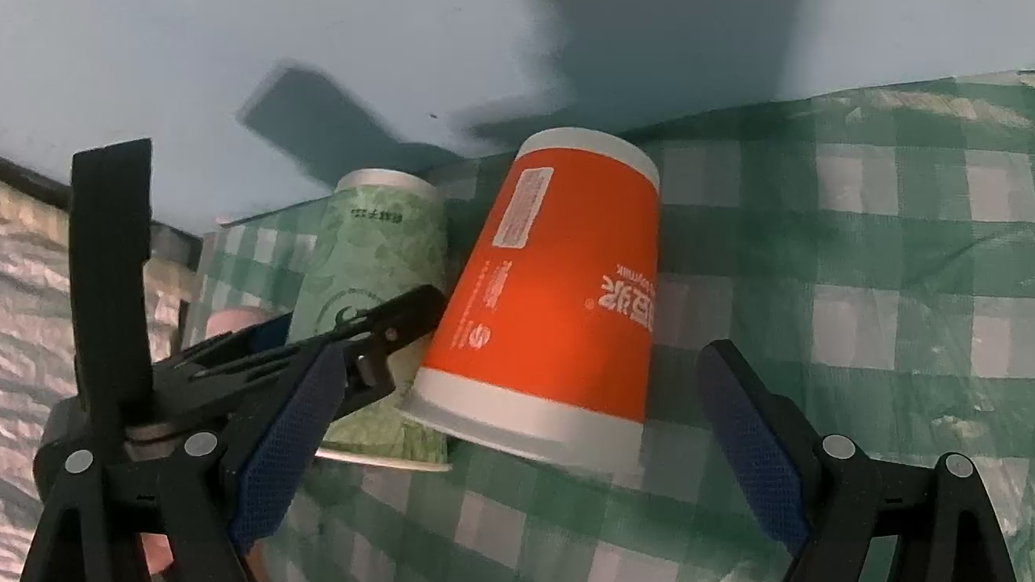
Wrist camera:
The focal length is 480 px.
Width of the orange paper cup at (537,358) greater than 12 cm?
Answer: nope
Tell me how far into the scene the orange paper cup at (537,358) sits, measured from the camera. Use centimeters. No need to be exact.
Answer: 13 cm
